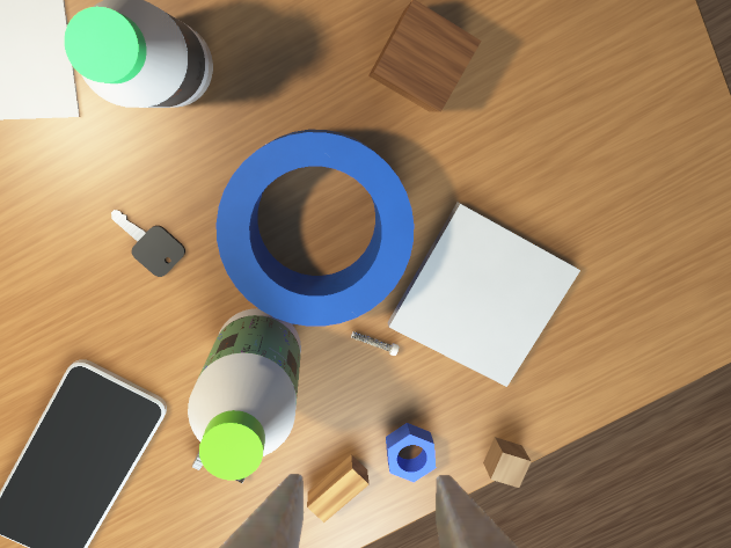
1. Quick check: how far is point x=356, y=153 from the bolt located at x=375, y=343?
Roughly 5.4 inches
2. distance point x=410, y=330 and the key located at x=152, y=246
Roughly 6.9 inches
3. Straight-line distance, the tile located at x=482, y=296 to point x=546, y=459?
Roughly 42.2 inches
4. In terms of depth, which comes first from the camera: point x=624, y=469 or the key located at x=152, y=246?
The key located at x=152, y=246
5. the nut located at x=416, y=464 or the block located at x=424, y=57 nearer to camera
The block
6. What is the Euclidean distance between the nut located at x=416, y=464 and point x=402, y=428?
Roughly 1.1 inches
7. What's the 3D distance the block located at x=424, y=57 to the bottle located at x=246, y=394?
Roughly 8.0 inches
